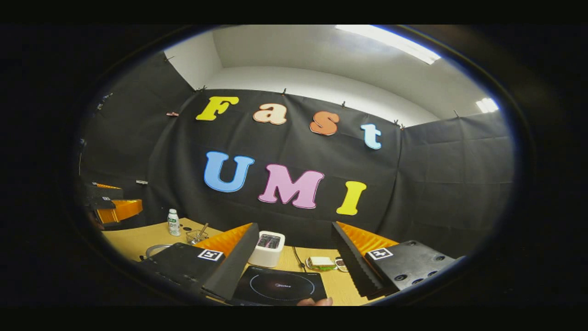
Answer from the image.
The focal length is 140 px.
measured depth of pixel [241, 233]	11.5cm
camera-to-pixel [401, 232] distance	67.2cm
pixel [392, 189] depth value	82.1cm
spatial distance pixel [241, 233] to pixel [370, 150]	94.8cm
